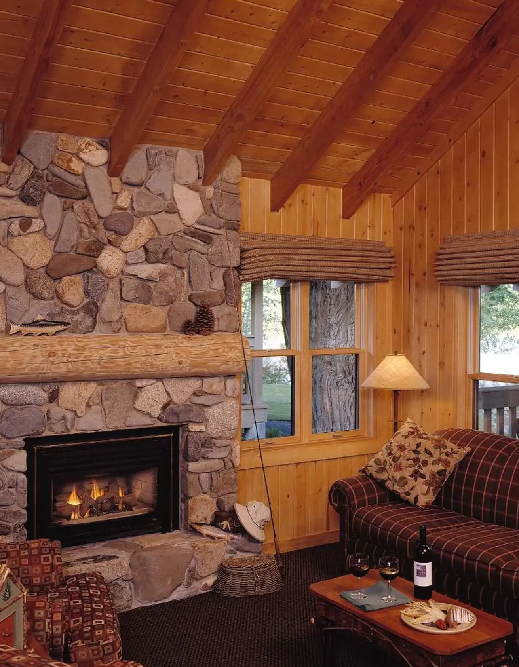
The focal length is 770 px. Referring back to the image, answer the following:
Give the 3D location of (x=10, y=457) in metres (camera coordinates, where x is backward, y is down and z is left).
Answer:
(-4.39, 0.69, 1.39)

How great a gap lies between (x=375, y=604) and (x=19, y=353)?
7.70 ft

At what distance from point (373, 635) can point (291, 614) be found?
1263 mm

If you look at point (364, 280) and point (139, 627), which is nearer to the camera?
point (139, 627)

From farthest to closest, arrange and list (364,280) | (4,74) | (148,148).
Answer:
(364,280)
(148,148)
(4,74)

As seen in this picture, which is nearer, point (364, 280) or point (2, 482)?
point (2, 482)

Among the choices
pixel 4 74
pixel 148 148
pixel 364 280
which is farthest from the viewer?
pixel 364 280

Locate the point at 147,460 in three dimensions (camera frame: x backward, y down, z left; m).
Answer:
(-4.93, 0.81, 0.71)

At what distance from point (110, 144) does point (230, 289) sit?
1.19 meters

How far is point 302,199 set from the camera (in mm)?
5605

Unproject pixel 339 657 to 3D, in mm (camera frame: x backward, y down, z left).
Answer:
(-3785, 1619, -402)

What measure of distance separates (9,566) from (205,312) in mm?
1962

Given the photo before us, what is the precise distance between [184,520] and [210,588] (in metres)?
0.46

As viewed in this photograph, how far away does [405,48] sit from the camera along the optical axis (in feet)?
14.2

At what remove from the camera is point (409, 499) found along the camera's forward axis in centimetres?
484

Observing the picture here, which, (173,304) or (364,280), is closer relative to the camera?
(173,304)

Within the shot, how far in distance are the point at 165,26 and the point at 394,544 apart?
312 cm

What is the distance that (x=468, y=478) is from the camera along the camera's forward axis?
479 cm

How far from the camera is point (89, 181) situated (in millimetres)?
4613

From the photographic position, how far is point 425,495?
189 inches

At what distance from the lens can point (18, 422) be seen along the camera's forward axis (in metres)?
4.41

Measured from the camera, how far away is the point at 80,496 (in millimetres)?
4769

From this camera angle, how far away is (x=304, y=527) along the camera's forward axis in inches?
223
